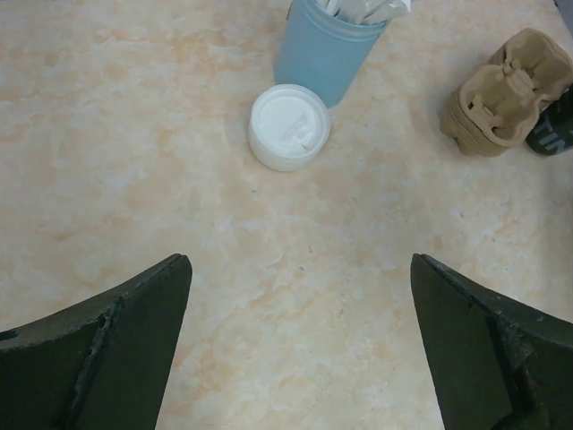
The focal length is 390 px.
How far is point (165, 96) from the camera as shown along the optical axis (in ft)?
1.591

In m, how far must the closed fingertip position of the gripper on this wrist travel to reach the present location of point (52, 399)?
0.094

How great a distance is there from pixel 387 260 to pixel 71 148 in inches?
15.57

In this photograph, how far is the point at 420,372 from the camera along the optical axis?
0.451 m

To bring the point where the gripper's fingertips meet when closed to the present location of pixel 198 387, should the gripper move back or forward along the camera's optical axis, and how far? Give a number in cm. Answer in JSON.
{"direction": "forward", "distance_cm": 25.1}

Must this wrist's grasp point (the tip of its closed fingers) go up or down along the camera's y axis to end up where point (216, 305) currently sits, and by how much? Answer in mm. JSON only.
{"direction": "down", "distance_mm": 80}

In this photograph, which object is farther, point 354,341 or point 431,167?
point 431,167

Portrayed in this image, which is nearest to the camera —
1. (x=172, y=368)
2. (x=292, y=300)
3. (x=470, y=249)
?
(x=172, y=368)

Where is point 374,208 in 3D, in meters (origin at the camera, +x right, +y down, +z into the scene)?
(0.115, -0.009, 0.500)

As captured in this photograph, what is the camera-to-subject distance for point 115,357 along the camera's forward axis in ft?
0.299

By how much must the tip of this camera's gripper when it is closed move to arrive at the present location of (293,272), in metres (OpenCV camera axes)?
(0.003, 0.048, 0.305)

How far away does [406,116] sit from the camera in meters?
0.553

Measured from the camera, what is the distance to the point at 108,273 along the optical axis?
1.357ft

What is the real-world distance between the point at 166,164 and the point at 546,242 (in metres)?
0.531

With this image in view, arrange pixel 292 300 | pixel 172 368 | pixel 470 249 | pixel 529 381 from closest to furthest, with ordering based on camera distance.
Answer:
pixel 529 381 → pixel 172 368 → pixel 292 300 → pixel 470 249

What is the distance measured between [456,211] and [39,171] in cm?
51.5

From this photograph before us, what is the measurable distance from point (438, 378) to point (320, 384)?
33.4 centimetres

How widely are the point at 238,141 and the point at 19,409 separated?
0.444 meters

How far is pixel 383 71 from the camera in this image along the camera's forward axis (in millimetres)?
568

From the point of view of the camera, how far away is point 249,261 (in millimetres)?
448

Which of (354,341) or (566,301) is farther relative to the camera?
(566,301)

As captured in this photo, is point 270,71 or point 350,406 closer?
point 350,406

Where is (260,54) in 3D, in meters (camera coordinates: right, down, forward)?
(-0.036, -0.221, 0.531)

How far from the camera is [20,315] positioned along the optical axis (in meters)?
0.386

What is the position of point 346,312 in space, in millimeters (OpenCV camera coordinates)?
(70, 114, 453)

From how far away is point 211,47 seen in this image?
519 millimetres
